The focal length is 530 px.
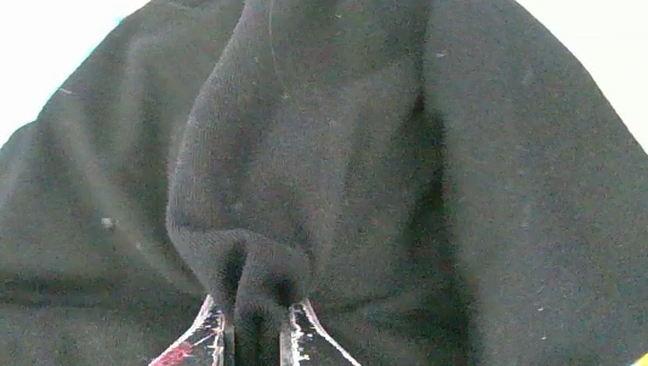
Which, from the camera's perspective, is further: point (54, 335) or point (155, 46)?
point (155, 46)

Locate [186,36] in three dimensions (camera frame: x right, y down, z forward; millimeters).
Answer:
(-50, -53, 190)

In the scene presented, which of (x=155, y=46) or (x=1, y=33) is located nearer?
(x=155, y=46)

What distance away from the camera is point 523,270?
0.510 ft

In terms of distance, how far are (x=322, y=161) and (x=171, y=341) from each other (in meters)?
0.07

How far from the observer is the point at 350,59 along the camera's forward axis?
17.5cm

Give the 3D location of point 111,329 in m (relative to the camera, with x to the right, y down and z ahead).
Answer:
(-0.065, 0.045, 0.153)

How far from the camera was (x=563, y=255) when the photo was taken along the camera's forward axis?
0.16m

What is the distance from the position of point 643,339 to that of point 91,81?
194 millimetres

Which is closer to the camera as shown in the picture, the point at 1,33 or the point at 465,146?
the point at 465,146

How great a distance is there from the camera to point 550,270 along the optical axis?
15.6cm

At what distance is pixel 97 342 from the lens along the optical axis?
0.15m

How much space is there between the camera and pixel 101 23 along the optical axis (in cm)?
27.8

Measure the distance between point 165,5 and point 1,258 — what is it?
0.365ft

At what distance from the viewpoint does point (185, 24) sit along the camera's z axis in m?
0.20

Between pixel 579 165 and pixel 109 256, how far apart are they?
149 millimetres

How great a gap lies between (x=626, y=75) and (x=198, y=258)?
0.24 metres

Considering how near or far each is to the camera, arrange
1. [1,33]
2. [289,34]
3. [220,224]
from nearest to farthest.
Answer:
[220,224], [289,34], [1,33]

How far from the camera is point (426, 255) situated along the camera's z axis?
0.16m

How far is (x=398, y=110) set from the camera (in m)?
0.17

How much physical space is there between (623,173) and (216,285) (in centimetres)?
12.8

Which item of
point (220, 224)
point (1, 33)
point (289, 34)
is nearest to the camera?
point (220, 224)

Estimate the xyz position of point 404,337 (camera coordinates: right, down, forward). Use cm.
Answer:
(2.4, 4.6, 15.5)
